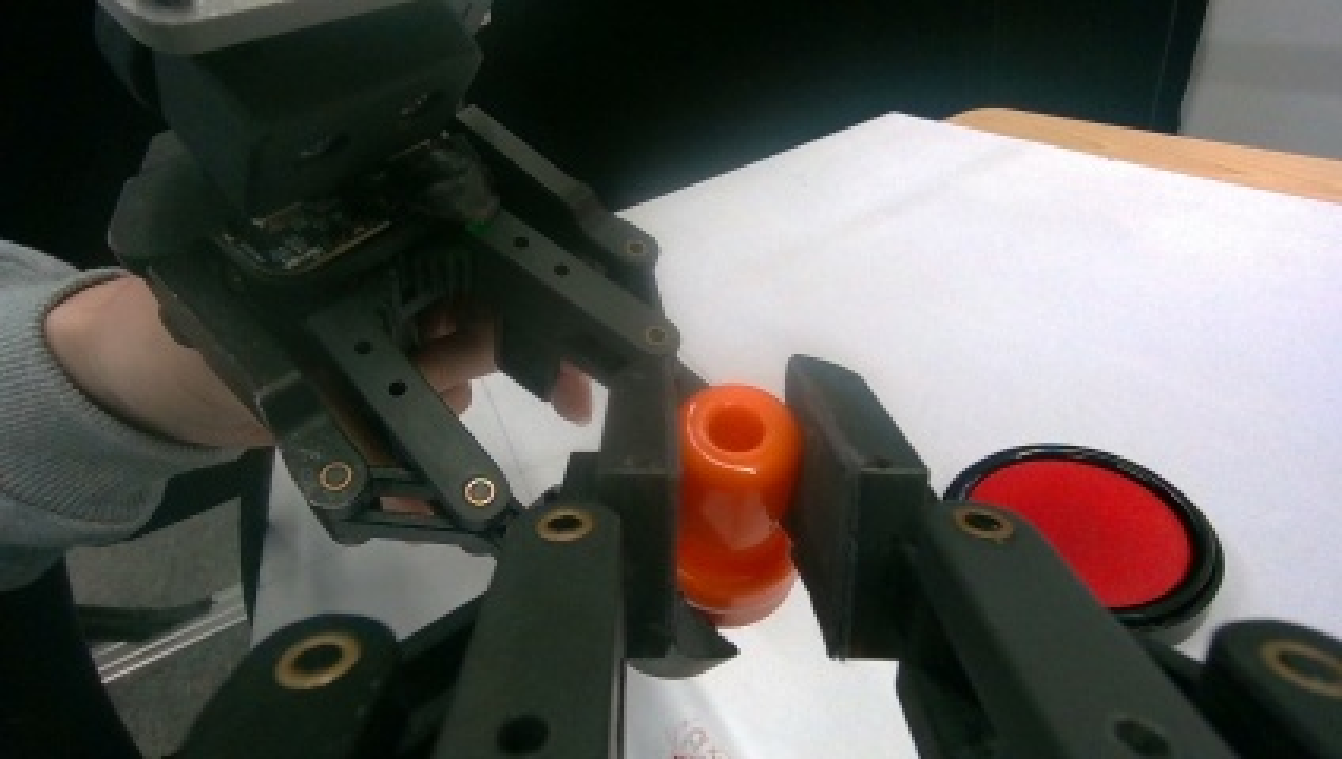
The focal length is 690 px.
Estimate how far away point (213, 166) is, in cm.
10.7
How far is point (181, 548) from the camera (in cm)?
137.3
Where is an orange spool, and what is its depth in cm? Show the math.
Pixel: (739, 428)
Edges: (736, 624), (741, 387)
Apparent size = √((741 − 736)² + (624 − 387)²) = 237 px
True size ≈ 3.4 cm
Distance = focal length × true size / apparent size = 690 × 3.4 / 237 = 9.9 cm
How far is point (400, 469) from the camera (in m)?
0.11
